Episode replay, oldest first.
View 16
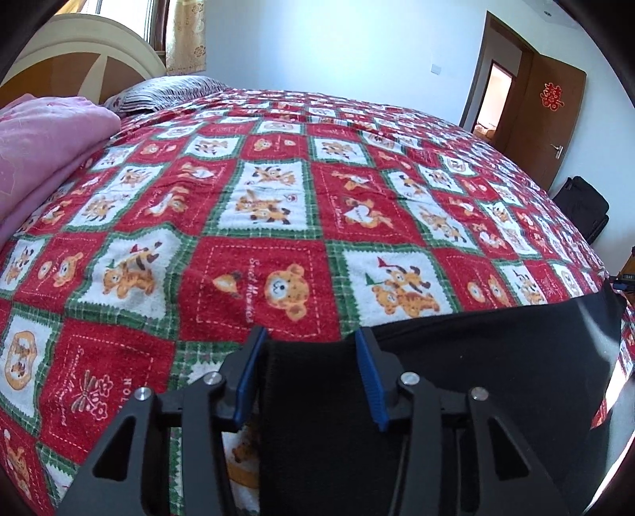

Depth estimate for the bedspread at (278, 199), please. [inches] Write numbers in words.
nine inches

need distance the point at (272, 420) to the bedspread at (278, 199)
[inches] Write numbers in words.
seven inches

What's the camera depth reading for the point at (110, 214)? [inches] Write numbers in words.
seven inches

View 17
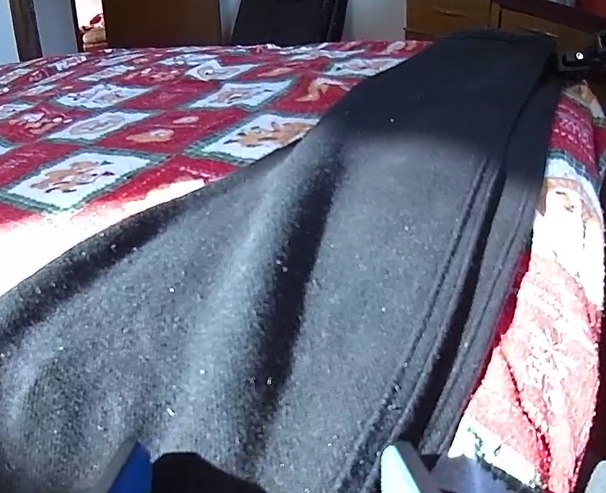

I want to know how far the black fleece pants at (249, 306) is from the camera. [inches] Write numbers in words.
six inches

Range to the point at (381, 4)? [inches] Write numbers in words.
seventy-six inches

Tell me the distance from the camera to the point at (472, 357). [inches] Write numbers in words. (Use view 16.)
five inches

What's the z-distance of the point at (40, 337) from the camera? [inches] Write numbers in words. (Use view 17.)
five inches

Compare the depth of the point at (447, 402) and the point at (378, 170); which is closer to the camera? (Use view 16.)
the point at (447, 402)

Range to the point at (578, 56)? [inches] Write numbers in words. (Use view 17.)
twelve inches

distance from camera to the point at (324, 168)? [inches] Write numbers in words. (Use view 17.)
eight inches

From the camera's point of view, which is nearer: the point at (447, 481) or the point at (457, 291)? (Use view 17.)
the point at (447, 481)

